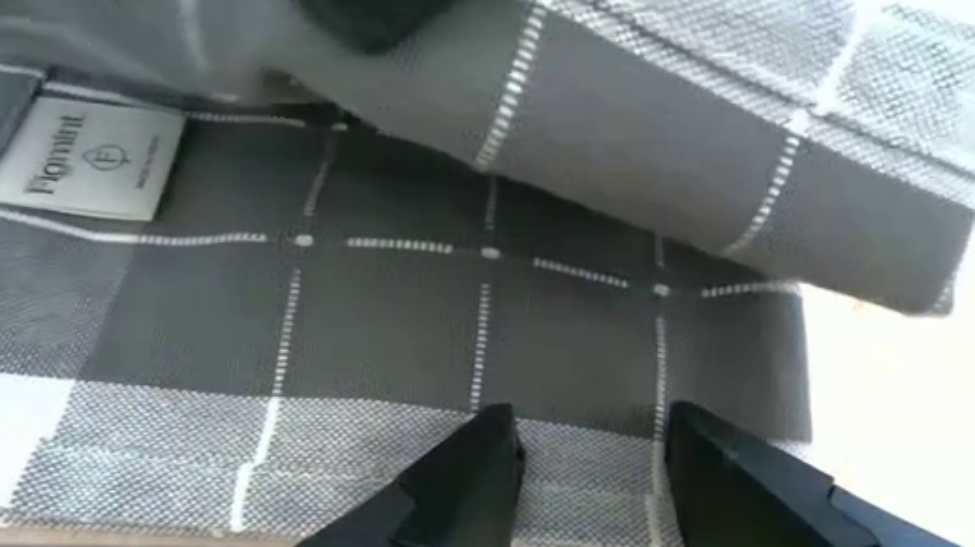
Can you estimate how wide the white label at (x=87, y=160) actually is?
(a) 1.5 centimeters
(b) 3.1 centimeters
(b) 3.1 centimeters
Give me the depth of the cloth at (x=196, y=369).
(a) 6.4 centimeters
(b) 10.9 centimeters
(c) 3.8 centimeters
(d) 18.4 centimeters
(b) 10.9 centimeters
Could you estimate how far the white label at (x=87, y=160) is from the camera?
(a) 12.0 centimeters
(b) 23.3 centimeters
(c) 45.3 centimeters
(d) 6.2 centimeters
(a) 12.0 centimeters
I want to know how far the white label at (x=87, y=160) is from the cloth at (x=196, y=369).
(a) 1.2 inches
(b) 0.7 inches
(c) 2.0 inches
(c) 2.0 inches
